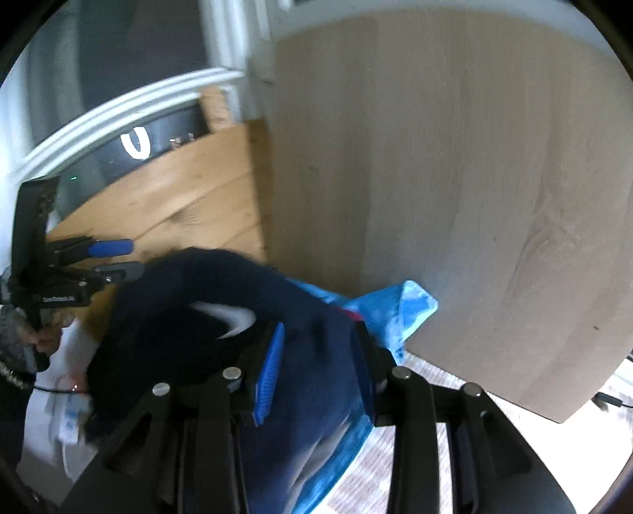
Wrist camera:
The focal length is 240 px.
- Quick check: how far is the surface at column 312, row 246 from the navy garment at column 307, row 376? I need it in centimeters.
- 24.3cm
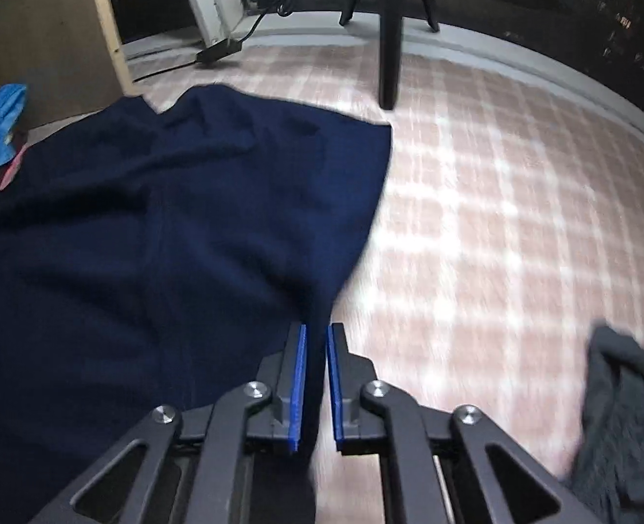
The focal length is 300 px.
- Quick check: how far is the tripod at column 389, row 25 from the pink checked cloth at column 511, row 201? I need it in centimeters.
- 15.9cm
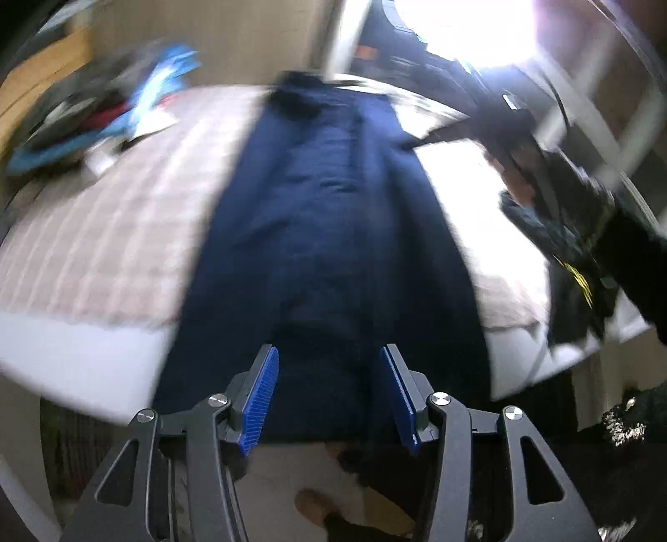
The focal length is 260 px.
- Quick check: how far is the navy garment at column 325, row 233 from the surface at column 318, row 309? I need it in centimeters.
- 7.4cm
